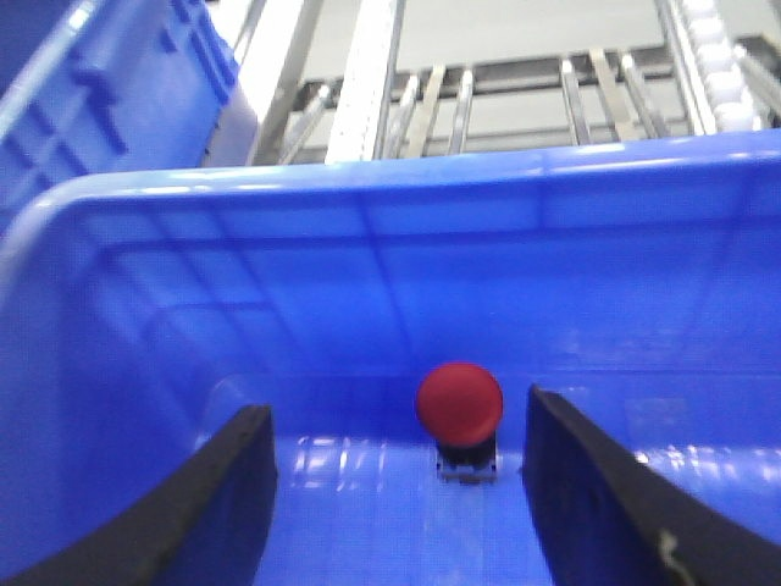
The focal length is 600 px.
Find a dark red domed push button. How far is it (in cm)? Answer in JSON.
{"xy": [459, 396], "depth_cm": 26.2}
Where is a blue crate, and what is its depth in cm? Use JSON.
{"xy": [605, 274], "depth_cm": 25.8}
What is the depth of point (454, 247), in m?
0.253
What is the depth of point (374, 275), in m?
0.275
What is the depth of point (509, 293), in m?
0.276
